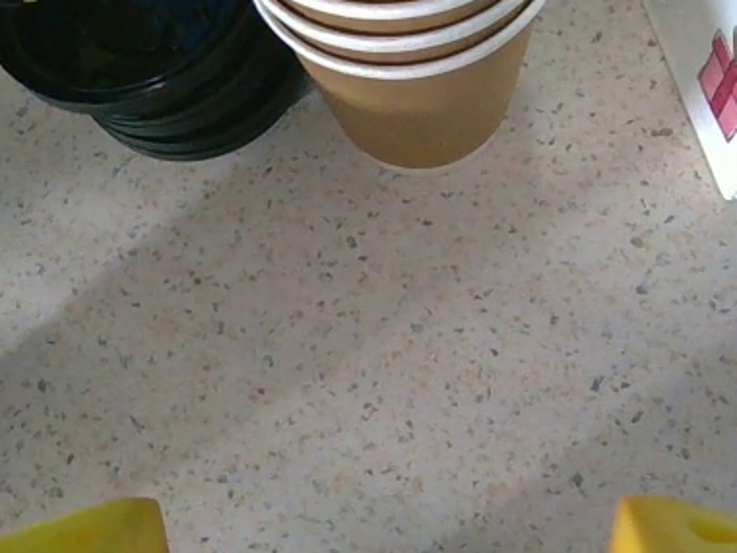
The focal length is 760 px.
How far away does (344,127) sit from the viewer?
0.263m

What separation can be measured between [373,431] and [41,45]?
170 millimetres

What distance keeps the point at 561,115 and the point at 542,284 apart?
0.067 m

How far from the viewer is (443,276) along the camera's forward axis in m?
0.270

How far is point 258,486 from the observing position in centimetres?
25.5

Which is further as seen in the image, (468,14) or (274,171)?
(274,171)

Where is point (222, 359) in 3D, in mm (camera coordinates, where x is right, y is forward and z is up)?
(-52, 271, -29)

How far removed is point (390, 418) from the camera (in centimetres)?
25.7

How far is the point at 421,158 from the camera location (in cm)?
26.3

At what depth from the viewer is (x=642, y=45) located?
0.287 meters

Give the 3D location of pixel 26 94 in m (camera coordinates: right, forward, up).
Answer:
(-0.144, 0.318, 0.077)

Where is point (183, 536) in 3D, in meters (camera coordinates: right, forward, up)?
(-0.061, 0.254, -0.086)

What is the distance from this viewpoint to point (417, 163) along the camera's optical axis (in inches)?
10.55

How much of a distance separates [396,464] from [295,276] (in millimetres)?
76

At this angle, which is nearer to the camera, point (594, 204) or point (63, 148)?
point (594, 204)

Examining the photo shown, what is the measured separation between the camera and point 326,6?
17.1 centimetres

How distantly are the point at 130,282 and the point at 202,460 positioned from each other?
0.238ft

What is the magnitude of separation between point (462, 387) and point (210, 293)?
0.319 ft

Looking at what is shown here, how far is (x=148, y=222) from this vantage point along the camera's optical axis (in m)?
0.291

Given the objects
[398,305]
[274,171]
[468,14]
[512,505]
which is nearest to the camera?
[468,14]

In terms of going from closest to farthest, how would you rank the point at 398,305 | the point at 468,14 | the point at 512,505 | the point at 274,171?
the point at 468,14 → the point at 512,505 → the point at 398,305 → the point at 274,171

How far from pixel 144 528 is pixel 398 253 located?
195 mm
